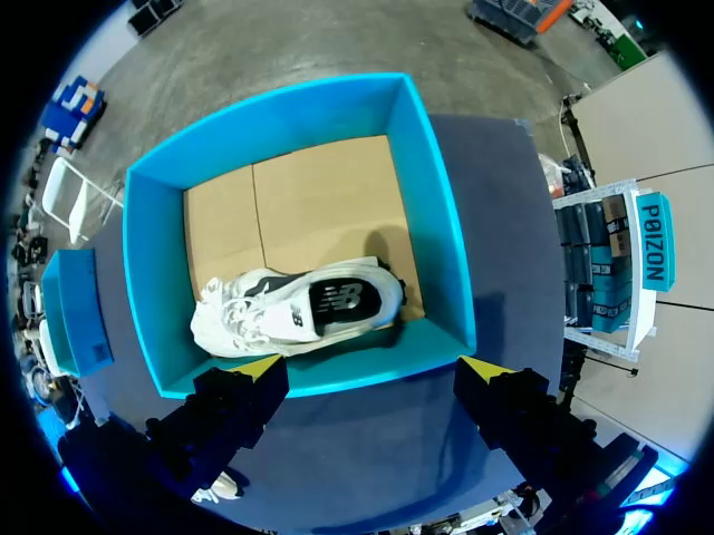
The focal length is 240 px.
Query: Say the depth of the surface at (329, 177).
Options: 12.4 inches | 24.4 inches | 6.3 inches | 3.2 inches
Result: 12.4 inches
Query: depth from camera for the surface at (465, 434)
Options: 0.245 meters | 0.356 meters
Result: 0.356 meters
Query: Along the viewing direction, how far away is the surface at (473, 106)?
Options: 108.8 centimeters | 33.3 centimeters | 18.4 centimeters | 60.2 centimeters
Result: 108.8 centimeters
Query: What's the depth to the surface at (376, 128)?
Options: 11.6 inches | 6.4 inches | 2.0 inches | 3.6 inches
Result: 11.6 inches
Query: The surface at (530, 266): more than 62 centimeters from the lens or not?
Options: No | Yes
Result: No
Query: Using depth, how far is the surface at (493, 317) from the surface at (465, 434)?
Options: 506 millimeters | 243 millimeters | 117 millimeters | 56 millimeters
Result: 243 millimeters
